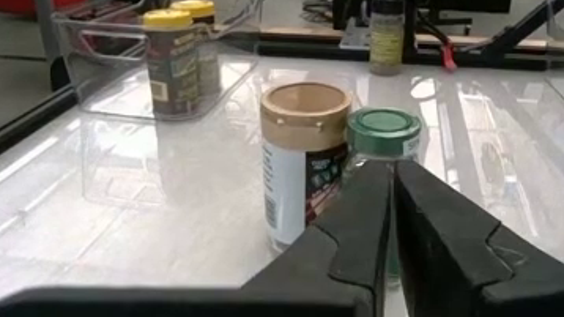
### Would cropping away the left half of this picture keep the green-lidded jar at [383, 128] in view?
yes

### With pixel x increasing to the right, is the image centre's x minus the green-lidded jar at [383, 128]'s x-coordinate positive or negative?
negative

